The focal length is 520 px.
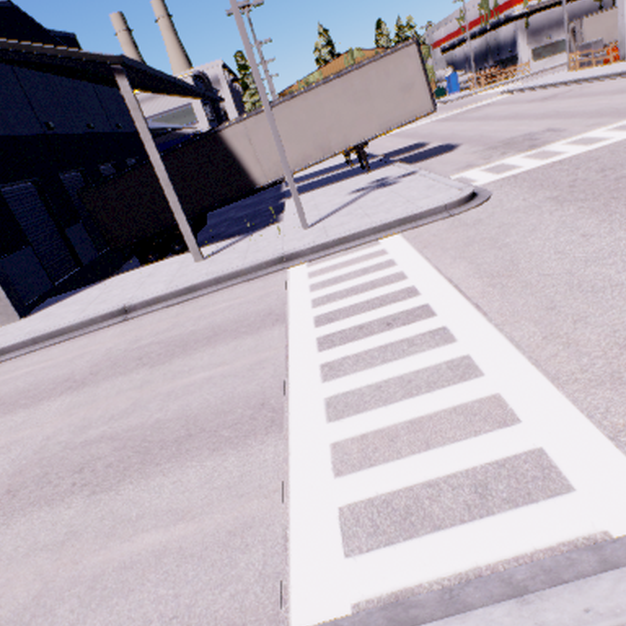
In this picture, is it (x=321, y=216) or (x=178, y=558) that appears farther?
(x=321, y=216)

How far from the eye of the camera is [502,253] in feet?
30.9

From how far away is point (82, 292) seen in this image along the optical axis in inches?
704

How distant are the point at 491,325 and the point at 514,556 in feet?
13.0

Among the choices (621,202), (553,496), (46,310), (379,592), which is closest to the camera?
(379,592)

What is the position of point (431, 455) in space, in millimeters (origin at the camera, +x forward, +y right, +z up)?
(4721, 1124, -1360)

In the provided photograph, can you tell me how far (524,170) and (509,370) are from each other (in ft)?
38.5

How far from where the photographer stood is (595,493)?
3.67 meters

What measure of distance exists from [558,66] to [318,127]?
5508 centimetres

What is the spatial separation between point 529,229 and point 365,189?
10.1m

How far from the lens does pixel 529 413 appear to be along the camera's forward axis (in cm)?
485

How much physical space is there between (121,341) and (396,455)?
8.61 meters

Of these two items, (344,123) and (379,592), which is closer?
(379,592)

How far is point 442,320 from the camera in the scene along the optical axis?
297 inches

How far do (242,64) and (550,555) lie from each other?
90.2m

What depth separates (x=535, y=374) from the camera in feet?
17.9

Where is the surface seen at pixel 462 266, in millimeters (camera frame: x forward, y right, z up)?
(9457, 2718, 783)

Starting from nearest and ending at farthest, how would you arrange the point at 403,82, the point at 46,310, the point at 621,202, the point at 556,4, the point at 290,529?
the point at 290,529 → the point at 621,202 → the point at 46,310 → the point at 403,82 → the point at 556,4

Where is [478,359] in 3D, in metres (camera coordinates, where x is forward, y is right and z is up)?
(6.14, 2.01, -0.58)

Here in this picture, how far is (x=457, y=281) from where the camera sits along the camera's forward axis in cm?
884

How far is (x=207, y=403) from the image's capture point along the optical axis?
24.2ft

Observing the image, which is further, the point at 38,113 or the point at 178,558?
the point at 38,113

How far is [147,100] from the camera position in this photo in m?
60.2
